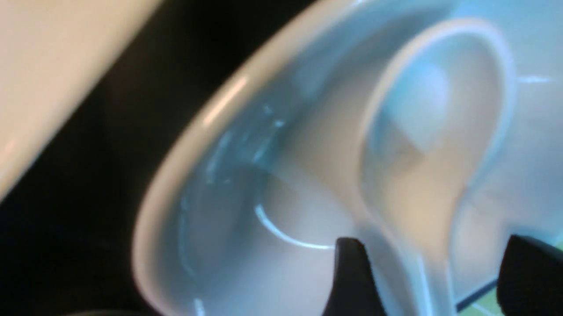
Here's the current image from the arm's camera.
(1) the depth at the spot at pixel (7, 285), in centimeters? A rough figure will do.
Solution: Approximately 11 centimeters
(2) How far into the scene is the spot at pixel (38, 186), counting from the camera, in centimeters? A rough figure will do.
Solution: Approximately 10 centimeters
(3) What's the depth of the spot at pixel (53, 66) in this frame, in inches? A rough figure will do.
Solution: Approximately 3 inches
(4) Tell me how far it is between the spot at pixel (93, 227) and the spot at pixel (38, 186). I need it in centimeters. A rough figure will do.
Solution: Approximately 2 centimeters
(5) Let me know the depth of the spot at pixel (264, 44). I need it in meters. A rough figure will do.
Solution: Approximately 0.09 meters
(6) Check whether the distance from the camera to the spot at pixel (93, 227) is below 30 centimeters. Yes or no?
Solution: Yes
